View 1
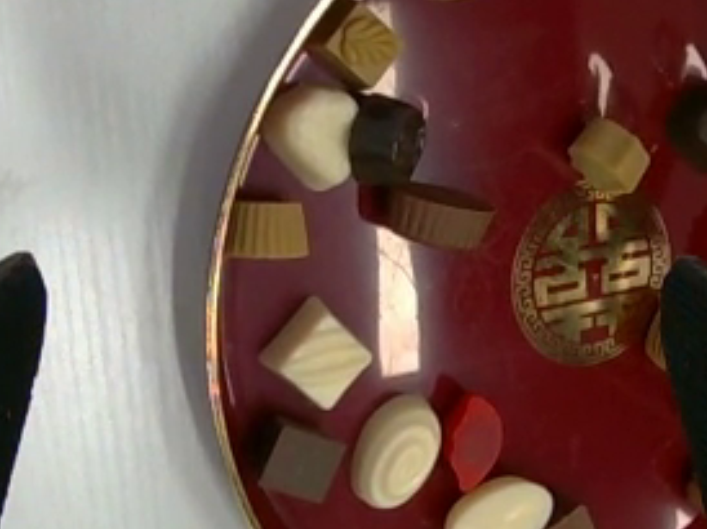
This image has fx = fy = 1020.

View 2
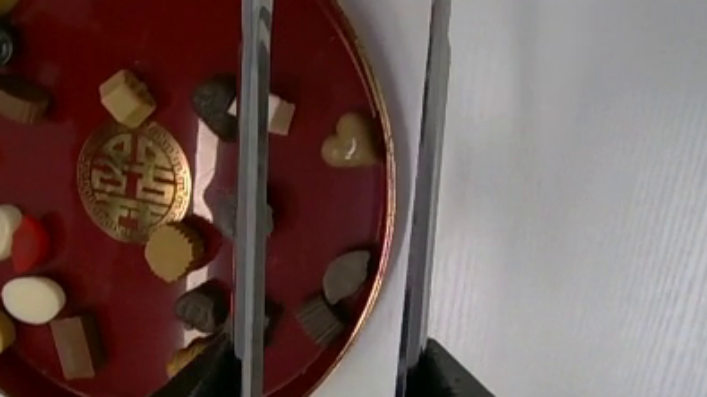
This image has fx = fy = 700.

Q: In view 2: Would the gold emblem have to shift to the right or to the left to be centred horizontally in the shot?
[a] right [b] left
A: [a] right
